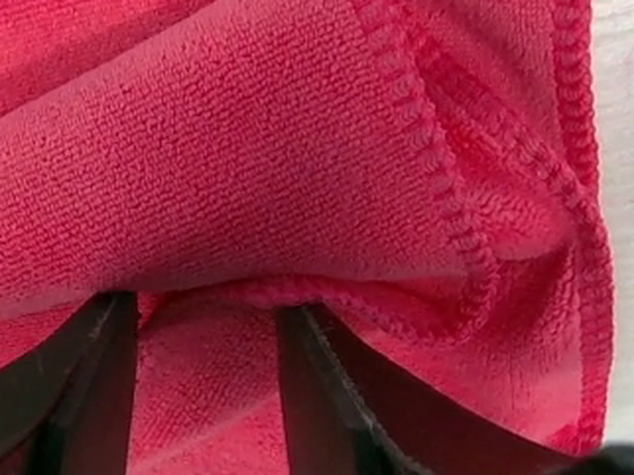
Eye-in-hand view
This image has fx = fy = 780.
The surface at (333, 440) lies at roughly eight centimetres from the camera.
In camera coordinates, the surface at (107, 369) has a depth of ten centimetres.
The surface at (50, 361) appears at a camera distance of ten centimetres.
The surface at (140, 105) sits twelve centimetres from the camera.
The camera sees the surface at (93, 304) at a depth of twelve centimetres.
